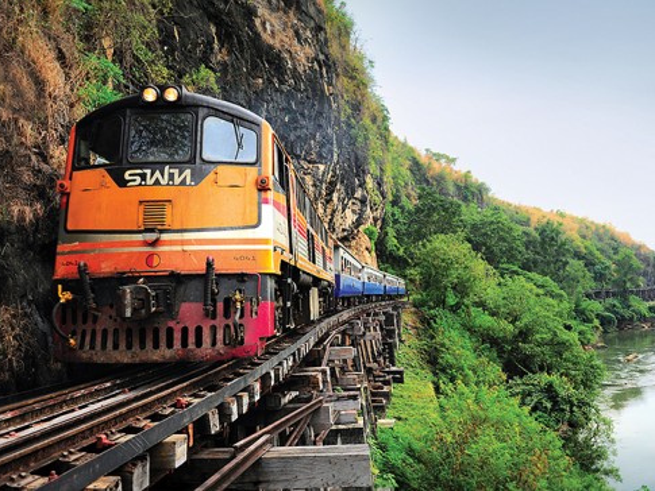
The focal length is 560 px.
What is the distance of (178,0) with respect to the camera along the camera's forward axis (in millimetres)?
14900

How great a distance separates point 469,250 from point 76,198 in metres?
36.9

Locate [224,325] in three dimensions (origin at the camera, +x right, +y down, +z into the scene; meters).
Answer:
(-1.05, 0.82, 5.71)

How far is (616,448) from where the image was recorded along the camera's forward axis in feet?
70.8

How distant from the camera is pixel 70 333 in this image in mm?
5861

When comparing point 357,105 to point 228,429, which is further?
point 357,105

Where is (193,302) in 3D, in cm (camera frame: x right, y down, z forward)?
(-137, 59, 573)

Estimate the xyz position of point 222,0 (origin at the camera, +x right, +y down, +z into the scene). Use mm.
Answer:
(-3132, -7290, 16582)

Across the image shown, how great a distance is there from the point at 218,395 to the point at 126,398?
71 centimetres

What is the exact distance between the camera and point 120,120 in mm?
6402

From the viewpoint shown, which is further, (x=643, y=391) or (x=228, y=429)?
(x=643, y=391)

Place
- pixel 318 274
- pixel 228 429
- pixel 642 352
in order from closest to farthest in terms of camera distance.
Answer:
pixel 228 429 → pixel 318 274 → pixel 642 352

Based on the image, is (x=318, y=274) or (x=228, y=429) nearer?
(x=228, y=429)

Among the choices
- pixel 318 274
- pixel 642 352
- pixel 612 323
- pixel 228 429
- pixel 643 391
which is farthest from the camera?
pixel 612 323

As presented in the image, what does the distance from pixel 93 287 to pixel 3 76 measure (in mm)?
3671

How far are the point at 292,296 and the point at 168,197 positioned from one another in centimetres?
277

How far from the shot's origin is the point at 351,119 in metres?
30.6

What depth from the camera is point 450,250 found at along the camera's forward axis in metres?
34.3

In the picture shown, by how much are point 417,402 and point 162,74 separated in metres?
12.6

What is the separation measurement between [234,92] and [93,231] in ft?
39.8

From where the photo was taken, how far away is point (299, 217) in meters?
8.71

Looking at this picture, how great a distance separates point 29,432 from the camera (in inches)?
135

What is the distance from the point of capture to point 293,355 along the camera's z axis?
24.4 feet
